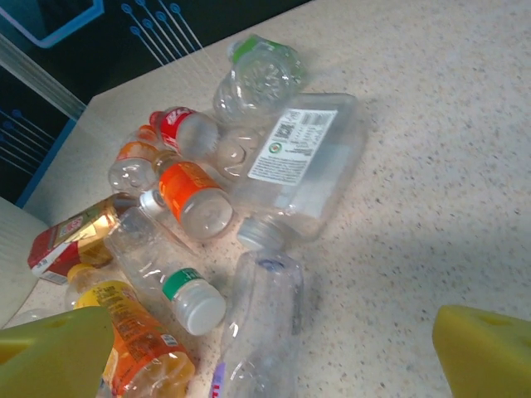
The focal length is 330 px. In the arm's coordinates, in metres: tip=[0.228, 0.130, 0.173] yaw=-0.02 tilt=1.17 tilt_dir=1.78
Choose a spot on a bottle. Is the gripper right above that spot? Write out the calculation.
Bottle: pixel (257, 365)
Where the gripper would land: (388, 391)
Error right in the image ≈ -0.082 m
Error up in the image ≈ 0.018 m
Image right, in the arm's axes = (cos(yaw), sin(yaw)) = (cos(-0.02), sin(-0.02)) = (1.000, -0.020)
Image up, in the arm's axes = (-sin(yaw), cos(yaw)) = (0.020, 1.000)
Move = error right · image right + error up · image up = -0.082 · (1.000, -0.020) + 0.018 · (0.020, 1.000) = (-0.082, 0.020) m
New position = tip + move = (0.228, 0.130) + (-0.082, 0.020) = (0.146, 0.150) m
Length of the move = √((-0.082)² + 0.020²) = 0.084 m
Lined up (within 0.02 m)? 0.084 ≥ 0.02, so no
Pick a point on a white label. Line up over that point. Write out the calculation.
White label: pixel (290, 148)
Where the gripper would land: (388, 391)
Error right in the image ≈ -0.035 m
Error up in the image ≈ 0.191 m
Image right, in the arm's axes = (cos(yaw), sin(yaw)) = (cos(-0.02), sin(-0.02)) = (1.000, -0.020)
Image up, in the arm's axes = (-sin(yaw), cos(yaw)) = (0.020, 1.000)
Move = error right · image right + error up · image up = -0.035 · (1.000, -0.020) + 0.191 · (0.020, 1.000) = (-0.031, 0.192) m
New position = tip + move = (0.228, 0.130) + (-0.031, 0.192) = (0.197, 0.322) m
Length of the move = √((-0.031)² + 0.192²) = 0.194 m
Lined up before moving (within 0.02 m)? 0.194 ≥ 0.02, so no
